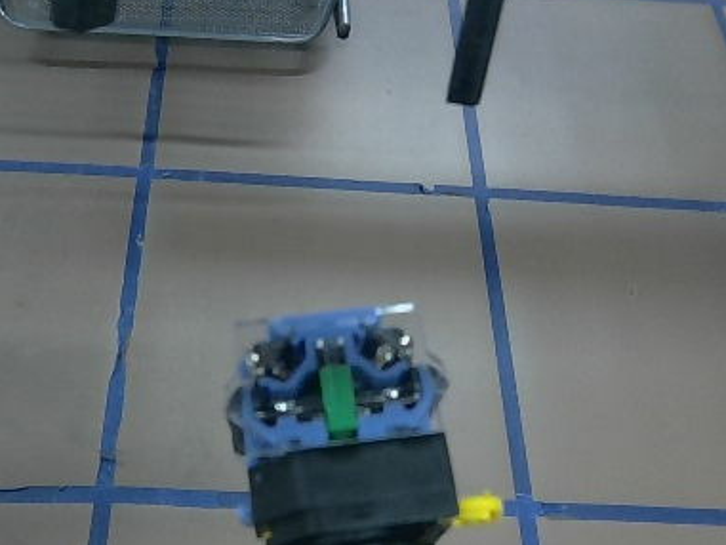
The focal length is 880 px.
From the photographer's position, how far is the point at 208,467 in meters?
0.49

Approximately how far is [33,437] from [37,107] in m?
0.26

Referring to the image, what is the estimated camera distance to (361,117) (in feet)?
2.21

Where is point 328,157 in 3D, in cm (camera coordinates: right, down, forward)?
(-2.5, -8.3, 64.6)

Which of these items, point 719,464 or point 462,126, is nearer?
point 719,464

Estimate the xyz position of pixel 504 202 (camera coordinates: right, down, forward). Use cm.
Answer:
(10.0, -4.9, 64.3)

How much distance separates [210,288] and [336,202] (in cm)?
11.4

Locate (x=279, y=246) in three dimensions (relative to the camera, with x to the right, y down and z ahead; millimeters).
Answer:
(-56, -17, 592)

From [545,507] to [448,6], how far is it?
0.44 metres

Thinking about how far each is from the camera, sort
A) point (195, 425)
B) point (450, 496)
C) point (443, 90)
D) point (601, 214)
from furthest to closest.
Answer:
point (443, 90) > point (601, 214) > point (195, 425) > point (450, 496)

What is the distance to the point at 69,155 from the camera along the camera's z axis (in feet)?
2.01

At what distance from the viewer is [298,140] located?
0.65 meters

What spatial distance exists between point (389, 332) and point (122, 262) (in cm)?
44.4

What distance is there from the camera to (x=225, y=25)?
2.290 feet

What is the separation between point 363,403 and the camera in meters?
0.15

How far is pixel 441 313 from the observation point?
57.9 centimetres

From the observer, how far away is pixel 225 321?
55.2 cm

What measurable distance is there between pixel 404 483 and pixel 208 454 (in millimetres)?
372

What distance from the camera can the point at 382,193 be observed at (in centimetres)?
63.2

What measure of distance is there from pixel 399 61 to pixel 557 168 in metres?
0.15

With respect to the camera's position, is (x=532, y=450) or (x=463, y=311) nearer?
(x=532, y=450)

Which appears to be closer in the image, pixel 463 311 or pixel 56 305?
pixel 56 305

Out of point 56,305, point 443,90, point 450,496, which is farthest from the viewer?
point 443,90
